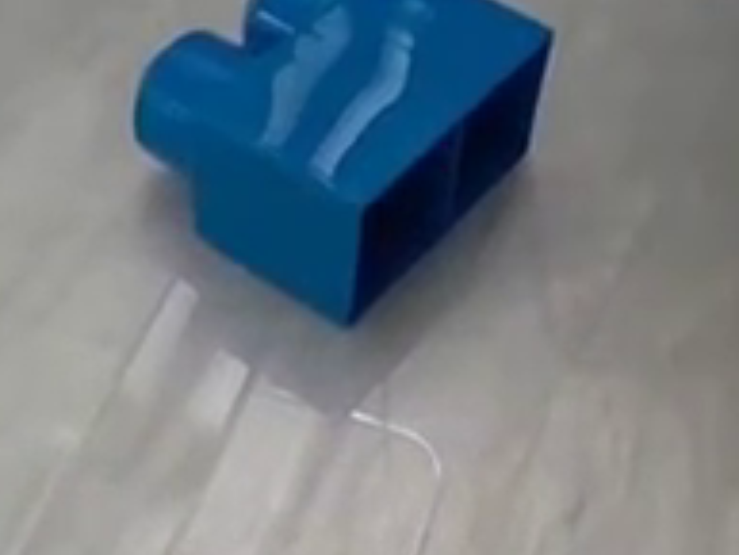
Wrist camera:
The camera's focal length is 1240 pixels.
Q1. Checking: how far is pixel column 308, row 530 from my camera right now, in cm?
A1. I'd estimate 19.7 cm.

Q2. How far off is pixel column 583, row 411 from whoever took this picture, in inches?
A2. Somewhere near 8.5 in.

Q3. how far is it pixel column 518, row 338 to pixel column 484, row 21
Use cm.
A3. ~5.9 cm

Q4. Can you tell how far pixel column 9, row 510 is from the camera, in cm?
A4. Depth: 19.4 cm.

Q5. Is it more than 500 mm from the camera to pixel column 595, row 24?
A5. no

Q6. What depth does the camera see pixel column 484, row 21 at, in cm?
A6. 23.6 cm from the camera.

